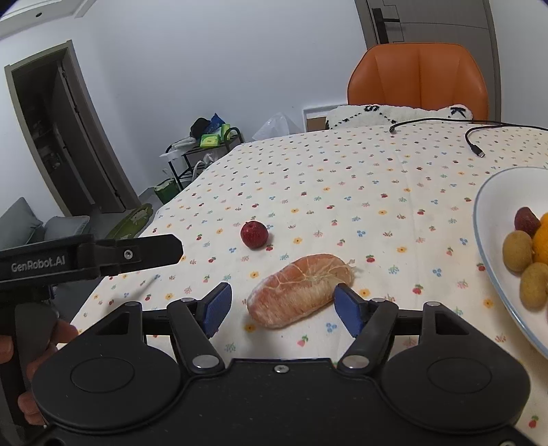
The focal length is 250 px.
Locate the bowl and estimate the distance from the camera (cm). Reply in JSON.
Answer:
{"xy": [490, 202], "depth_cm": 14.6}

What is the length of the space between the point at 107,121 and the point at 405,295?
2857 millimetres

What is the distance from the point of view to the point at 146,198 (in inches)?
100.59

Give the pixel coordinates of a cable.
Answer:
[476,150]

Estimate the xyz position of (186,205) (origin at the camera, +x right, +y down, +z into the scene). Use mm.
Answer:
(-139, -31, 354)

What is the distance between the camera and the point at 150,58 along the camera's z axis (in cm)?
159.6

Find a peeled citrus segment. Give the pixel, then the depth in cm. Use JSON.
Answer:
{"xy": [300, 294], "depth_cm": 15.9}

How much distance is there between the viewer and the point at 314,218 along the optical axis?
0.247 meters

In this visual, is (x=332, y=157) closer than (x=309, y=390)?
No

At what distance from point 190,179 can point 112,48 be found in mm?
1605

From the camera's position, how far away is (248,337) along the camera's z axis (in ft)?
0.530

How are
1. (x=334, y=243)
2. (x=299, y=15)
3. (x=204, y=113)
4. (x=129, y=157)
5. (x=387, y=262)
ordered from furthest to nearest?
(x=129, y=157)
(x=204, y=113)
(x=299, y=15)
(x=334, y=243)
(x=387, y=262)

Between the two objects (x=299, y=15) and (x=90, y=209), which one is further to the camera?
(x=90, y=209)

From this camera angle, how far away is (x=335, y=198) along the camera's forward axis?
0.872 ft

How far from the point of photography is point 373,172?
0.948 feet

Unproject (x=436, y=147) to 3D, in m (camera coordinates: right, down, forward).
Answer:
(0.219, -0.114, 0.304)

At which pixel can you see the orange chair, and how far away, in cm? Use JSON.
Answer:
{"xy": [417, 76], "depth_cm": 65.6}

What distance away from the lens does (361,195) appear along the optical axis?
257mm

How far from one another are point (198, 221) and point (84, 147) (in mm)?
2843

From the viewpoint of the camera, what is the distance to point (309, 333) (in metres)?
0.153

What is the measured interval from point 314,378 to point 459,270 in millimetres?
156
